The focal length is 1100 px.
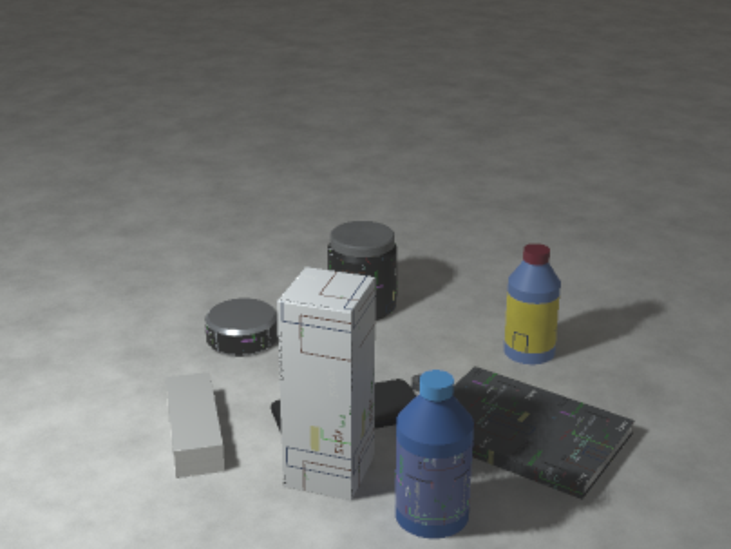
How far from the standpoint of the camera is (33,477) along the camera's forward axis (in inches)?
42.87

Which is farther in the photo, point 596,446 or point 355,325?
point 596,446

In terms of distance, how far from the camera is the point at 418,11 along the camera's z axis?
9.108 ft

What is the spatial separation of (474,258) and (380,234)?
22.2 centimetres

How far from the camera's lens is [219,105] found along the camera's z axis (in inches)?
82.49

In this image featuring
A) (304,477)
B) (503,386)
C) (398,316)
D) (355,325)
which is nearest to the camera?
(355,325)

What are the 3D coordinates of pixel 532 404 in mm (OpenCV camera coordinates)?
(177, 138, 1169)

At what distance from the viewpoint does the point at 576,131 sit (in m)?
1.980

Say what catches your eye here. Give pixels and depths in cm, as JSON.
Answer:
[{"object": "book", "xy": [540, 432], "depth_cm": 112.6}, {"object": "jar", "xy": [368, 258], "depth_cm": 131.7}, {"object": "block", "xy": [194, 424], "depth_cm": 111.0}, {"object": "can", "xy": [241, 327], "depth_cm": 127.7}]

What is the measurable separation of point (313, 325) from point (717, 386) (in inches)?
20.12

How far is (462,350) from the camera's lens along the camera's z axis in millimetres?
1298

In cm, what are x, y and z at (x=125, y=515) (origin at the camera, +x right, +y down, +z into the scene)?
(-22.1, 22.2, 103.8)

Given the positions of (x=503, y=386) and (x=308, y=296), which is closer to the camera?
(x=308, y=296)

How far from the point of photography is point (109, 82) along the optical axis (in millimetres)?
2223

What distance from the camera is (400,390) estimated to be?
120.8 centimetres

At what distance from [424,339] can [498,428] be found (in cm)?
21.5

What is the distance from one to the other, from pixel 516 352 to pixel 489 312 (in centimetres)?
11.9

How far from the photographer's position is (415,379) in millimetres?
1228
